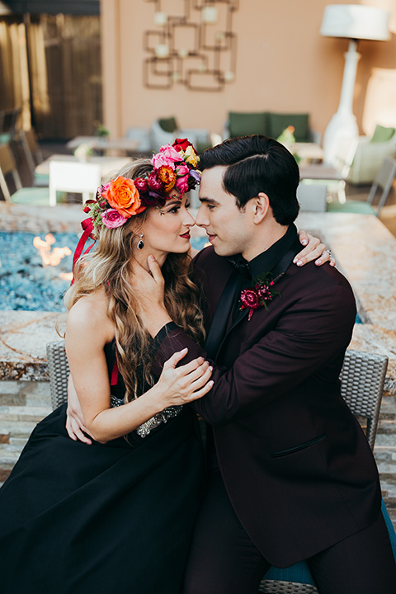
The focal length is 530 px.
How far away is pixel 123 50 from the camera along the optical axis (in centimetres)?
942

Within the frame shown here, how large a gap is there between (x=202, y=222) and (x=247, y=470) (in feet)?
2.45

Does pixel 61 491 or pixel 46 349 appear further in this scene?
pixel 46 349

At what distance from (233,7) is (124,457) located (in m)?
9.36

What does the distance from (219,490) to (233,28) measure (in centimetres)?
929

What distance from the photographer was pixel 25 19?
12141mm

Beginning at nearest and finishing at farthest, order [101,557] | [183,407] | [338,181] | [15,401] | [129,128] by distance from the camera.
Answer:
[101,557] → [183,407] → [15,401] → [338,181] → [129,128]

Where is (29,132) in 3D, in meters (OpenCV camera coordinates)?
(-2.08, -2.03, 6.57)

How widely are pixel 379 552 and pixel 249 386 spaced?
0.57 metres

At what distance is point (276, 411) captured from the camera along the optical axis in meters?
1.50

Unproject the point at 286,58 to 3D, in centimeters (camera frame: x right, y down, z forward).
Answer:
(157, -422, 941)

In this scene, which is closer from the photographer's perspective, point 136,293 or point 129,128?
point 136,293

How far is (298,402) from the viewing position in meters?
1.50

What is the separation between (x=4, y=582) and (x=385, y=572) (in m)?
0.99

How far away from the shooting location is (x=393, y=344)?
2.06 m

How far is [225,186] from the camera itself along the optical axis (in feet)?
5.01

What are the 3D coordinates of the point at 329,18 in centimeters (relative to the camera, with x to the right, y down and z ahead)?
(206, -436, 834)

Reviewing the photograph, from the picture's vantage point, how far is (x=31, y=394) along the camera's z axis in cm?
202

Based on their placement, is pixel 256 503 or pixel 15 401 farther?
pixel 15 401

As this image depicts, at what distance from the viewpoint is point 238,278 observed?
1688 mm

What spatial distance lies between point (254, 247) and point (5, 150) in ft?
14.2

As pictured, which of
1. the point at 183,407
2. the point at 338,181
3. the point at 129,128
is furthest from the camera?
the point at 129,128

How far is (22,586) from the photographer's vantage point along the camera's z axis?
1.35 m
